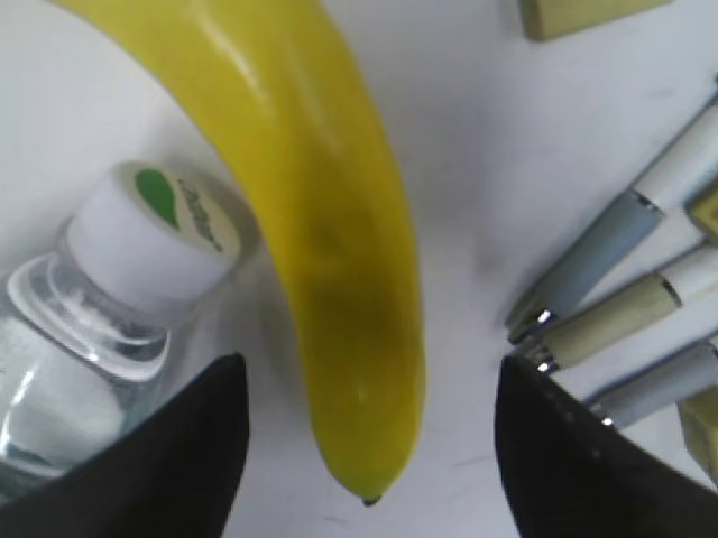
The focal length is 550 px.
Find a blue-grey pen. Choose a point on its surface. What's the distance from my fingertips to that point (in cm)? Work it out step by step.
Where the fingertips would meet: at (372, 410), depth ≈ 12.0 cm
Blue-grey pen: at (687, 165), depth ≈ 16.0 cm
Forward = object depth - fingertip depth = 16.0 - 12.0 = 4.0 cm
Right of the fingertips ≈ 9.2 cm
Down from the fingertips ≈ -5.9 cm
Distance = √(forward² + right² + down²) = √(4.0² + 9.2² + (-5.9)²) = 11.6 cm
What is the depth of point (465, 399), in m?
0.190
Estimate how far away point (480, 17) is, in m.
0.140
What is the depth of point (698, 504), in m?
0.067
